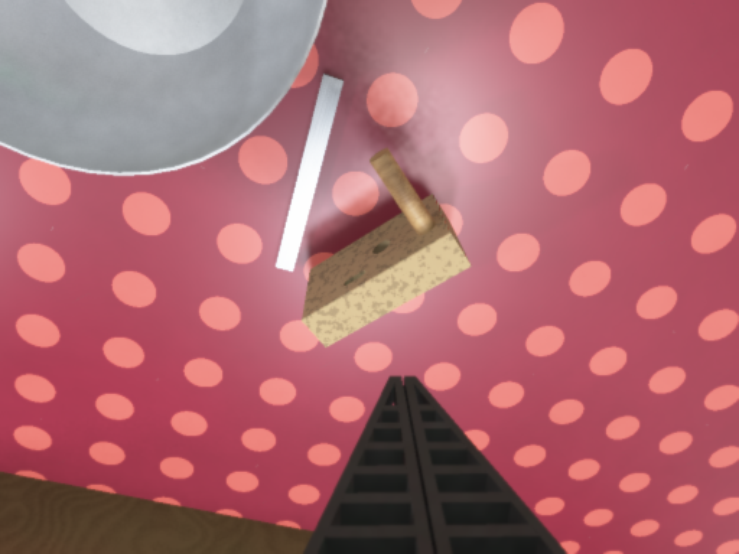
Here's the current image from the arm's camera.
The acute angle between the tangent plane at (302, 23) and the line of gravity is 26 degrees.
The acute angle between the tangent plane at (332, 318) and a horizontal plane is 0 degrees.
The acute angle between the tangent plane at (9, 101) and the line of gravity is 18 degrees.
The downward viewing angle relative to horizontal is 60 degrees.
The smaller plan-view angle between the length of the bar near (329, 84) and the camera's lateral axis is 72 degrees.
